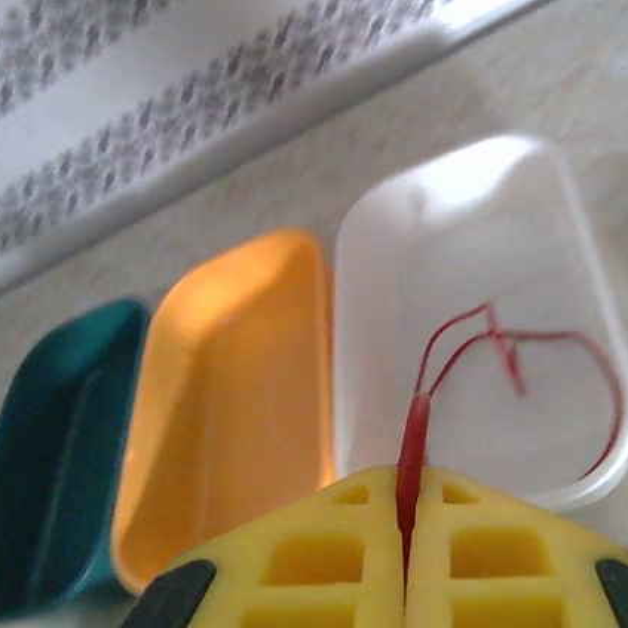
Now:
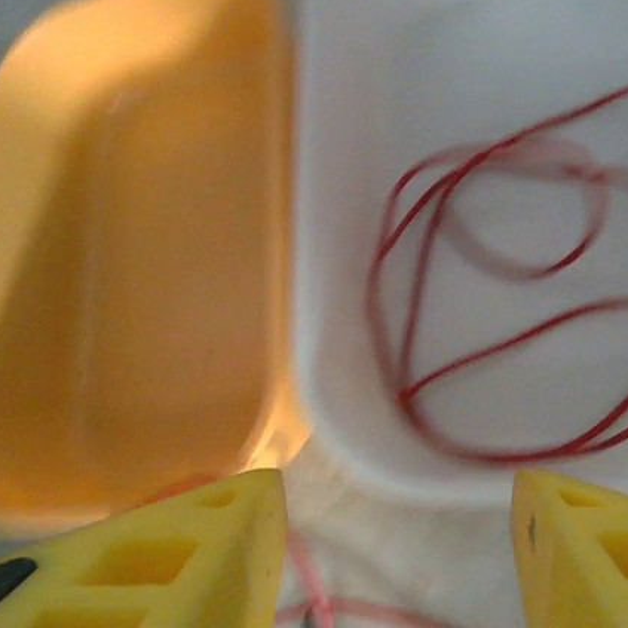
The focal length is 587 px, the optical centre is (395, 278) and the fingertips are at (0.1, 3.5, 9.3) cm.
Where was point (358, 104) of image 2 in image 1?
[374, 303]
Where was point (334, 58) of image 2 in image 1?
[356, 278]
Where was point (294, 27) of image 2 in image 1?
[330, 264]
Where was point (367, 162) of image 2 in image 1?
[383, 337]
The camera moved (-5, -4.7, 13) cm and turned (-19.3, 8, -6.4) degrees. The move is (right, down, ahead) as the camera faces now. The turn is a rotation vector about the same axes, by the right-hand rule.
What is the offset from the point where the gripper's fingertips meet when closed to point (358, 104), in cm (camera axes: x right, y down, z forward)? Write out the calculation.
In image 1: (374, 303)
Lens distortion: small
Corrected for the turn = (374, 303) rotated by (19.3, -8, 6.4) degrees = (296, 91)
Disparity in x = 296 − 358 = -62 px
Pixels from centre = 296 − 395 = -99 px
Depth = (focal length × move right − pixels from centre × move ahead) / disparity = (587 × (-5) − (-99) × 13) / (-62) = (-2935 − (-1287)) / (-62) = -1648 / (-62) = 26.6 cm
Right of the camera = (x − centre x) × depth / focal length = (358 − 395) × 26.6 / 587 = -1.7 cm
Down from the camera = (y − centre y) × depth / focal length = (104 − 278) × 26.6 / 587 = -7.9 cm
From the fingertips = (right, down, depth) − fingertips = (-1.7, -7.9, 26.6) − (0.1, 3.5, 9.3) = (-1.8, -11.4, 17.3) cm
Would the fingertips close on that exact spot? no
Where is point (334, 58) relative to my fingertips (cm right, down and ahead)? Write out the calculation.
In image 1: (356, 278)
Lens distortion: small
Corrected for the turn = (356, 278) rotated by (19.3, -8, 6.4) degrees = (279, 61)
Disparity in x = 279 − 334 = -55 px
Pixels from centre = 279 − 395 = -116 px
Depth = (focal length × move right − pixels from centre × move ahead) / disparity = (587 × (-5) − (-116) × 13) / (-55) = (-2935 − (-1508)) / (-55) = -1427 / (-55) = 25.9 cm
Right of the camera = (x − centre x) × depth / focal length = (334 − 395) × 25.9 / 587 = -2.7 cm
Down from the camera = (y − centre y) × depth / focal length = (58 − 278) × 25.9 / 587 = -9.7 cm
From the fingertips = (right, down, depth) − fingertips = (-2.7, -9.7, 25.9) − (0.1, 3.5, 9.3) = (-2.8, -13.2, 16.6) cm
Would the fingertips close on that exact spot? no
